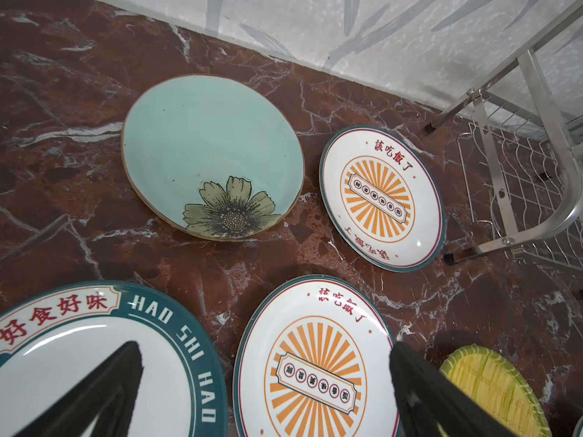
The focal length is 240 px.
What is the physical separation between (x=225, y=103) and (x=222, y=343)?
0.835 ft

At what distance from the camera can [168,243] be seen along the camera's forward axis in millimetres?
236

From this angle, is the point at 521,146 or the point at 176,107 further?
the point at 521,146

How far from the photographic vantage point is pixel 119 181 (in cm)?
23.6

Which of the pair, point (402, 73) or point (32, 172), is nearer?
point (32, 172)

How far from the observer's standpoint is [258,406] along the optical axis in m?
0.217

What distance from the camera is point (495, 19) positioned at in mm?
412

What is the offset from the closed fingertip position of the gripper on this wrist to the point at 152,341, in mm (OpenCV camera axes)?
(-109, 48, 105)

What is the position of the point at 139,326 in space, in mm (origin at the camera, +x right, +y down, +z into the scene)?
(-130, 86, 197)

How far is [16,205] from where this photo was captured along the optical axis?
19.5 centimetres

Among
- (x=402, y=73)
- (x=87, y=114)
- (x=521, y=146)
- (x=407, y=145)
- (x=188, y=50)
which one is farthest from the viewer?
(x=521, y=146)

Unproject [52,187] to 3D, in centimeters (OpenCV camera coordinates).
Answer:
(-22.7, -2.8, 21.1)

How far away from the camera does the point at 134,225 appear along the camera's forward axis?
0.229 m

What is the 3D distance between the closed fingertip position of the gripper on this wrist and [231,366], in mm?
160

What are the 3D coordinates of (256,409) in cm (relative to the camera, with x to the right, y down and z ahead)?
(-3.2, 15.7, 21.4)

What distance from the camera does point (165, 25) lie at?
323 mm

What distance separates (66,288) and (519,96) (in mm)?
805

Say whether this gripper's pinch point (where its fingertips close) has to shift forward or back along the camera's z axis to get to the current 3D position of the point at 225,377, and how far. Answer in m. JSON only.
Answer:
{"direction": "forward", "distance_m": 0.126}

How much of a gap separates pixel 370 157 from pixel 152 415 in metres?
0.382

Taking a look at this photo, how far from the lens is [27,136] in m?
0.215

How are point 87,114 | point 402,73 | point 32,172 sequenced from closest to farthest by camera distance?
point 32,172 → point 87,114 → point 402,73

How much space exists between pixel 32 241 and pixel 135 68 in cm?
21.5

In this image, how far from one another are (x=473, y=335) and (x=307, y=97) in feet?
1.283

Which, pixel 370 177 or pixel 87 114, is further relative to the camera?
pixel 370 177

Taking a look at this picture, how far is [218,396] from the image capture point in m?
0.195

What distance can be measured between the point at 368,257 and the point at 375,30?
1.130ft

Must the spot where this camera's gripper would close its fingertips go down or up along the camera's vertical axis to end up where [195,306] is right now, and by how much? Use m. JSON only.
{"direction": "down", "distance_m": 0.029}
